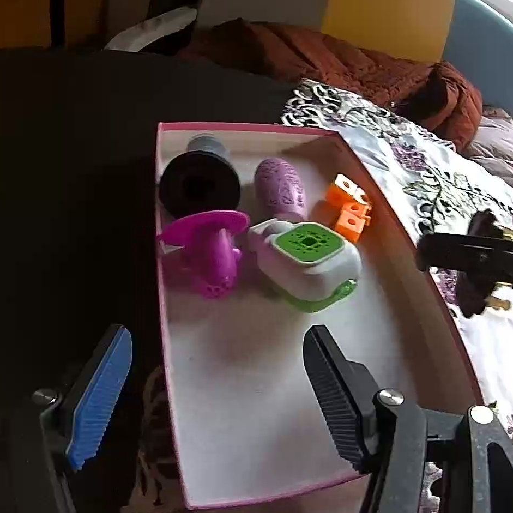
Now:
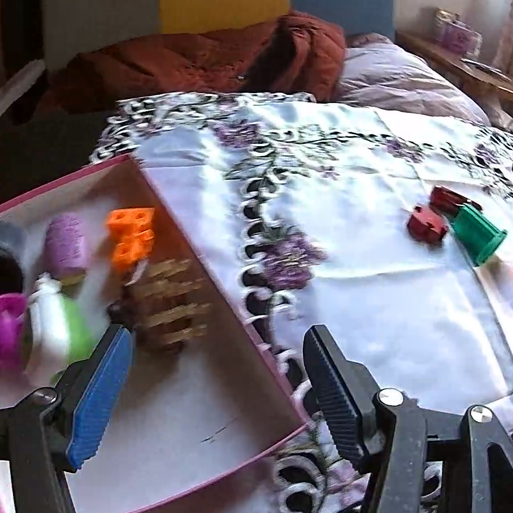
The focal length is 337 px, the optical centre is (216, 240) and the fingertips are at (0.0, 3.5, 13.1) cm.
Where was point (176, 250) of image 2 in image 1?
[384, 239]
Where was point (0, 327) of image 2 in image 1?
[221, 245]
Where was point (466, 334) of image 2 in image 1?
out of view
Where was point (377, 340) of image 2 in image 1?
[497, 368]
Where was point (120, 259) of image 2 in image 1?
[346, 228]
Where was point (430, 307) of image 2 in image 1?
out of view
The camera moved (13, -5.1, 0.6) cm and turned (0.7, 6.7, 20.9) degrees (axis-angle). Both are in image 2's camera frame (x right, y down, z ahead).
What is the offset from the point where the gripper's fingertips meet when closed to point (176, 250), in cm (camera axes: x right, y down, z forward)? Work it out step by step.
Match in image 1: (384, 239)
Lens distortion: too large to triangulate
Depth by eye ≈ 26.6 cm
Right of the camera = (x - centre x) × depth / focal length = (176 - 216) × 26.6 / 337 = -3.2 cm
Down from the camera = (y - centre y) × depth / focal length = (250 - 240) × 26.6 / 337 = 0.8 cm
Offset = (right, down, depth) - fingertips = (-3.2, 0.8, 26.6) - (0.0, 3.5, 13.1) = (-3.2, -2.7, 13.5) cm
Is that point where the fingertips would close? no
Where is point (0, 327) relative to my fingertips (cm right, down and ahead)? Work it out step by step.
Match in image 1: (221, 245)
Lens distortion: too large to triangulate
Depth by eye ≈ 19.1 cm
Right of the camera ≈ -14.8 cm
Down from the camera ≈ 6.0 cm
Offset = (right, down, depth) - fingertips = (-14.8, 6.0, 19.1) - (0.0, 3.5, 13.1) = (-14.8, 2.5, 6.0) cm
Is that point where the fingertips would close? no
